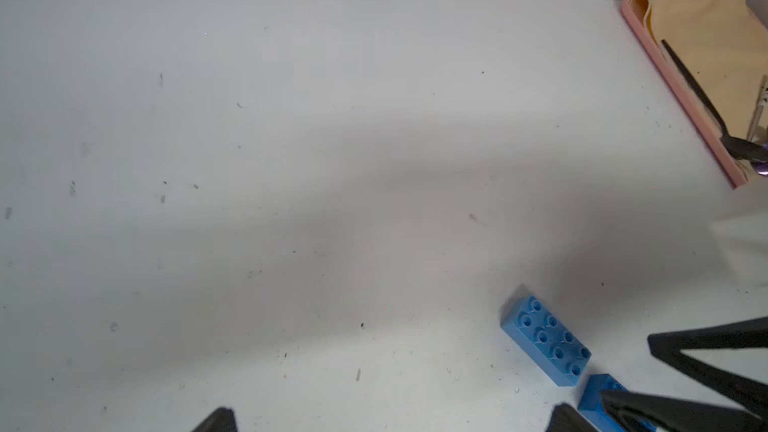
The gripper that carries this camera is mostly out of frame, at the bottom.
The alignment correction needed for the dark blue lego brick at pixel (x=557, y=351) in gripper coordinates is 5.1 inches right and 4.2 inches down.
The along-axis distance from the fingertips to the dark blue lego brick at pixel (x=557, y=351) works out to 5.1 inches.
